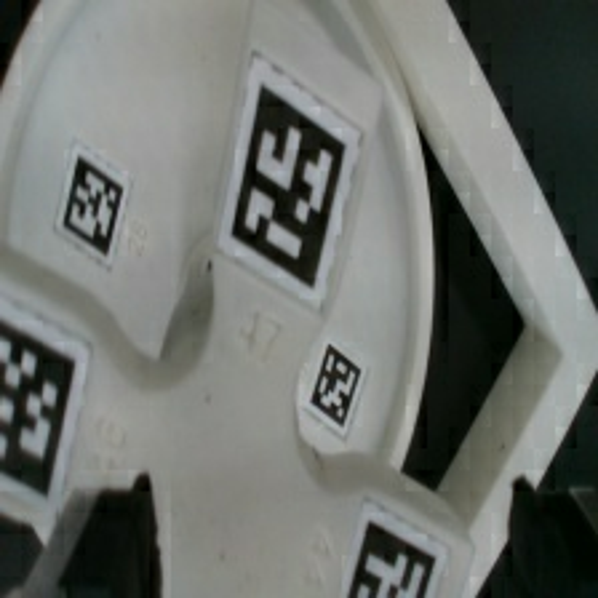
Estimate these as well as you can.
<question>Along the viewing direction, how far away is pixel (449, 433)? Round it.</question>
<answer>24 cm</answer>
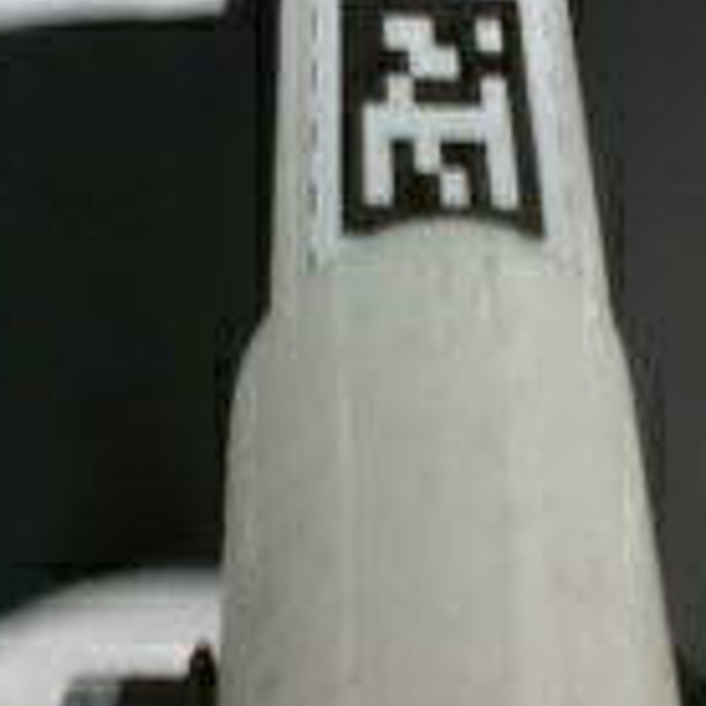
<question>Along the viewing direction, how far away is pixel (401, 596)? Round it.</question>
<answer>9 cm</answer>
